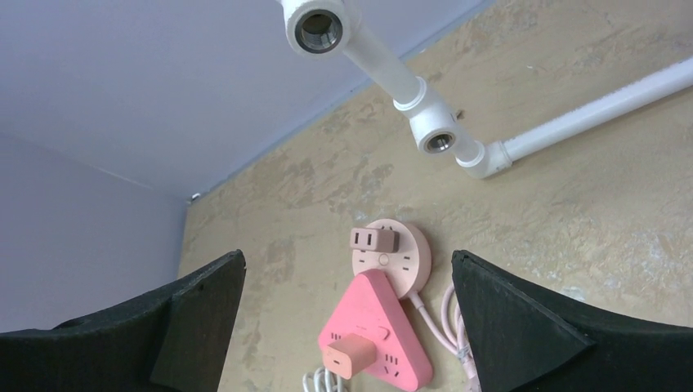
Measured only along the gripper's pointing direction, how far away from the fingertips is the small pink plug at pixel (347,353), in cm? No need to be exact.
6 cm
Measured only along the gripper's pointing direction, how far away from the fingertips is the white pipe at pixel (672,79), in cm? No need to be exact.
22 cm
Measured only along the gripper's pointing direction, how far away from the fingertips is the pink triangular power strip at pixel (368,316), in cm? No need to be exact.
10 cm
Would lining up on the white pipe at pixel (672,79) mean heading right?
yep
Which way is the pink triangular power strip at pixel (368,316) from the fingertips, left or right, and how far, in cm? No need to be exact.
right 2 cm
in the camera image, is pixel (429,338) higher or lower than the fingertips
lower
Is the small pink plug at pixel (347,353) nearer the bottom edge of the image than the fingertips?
yep
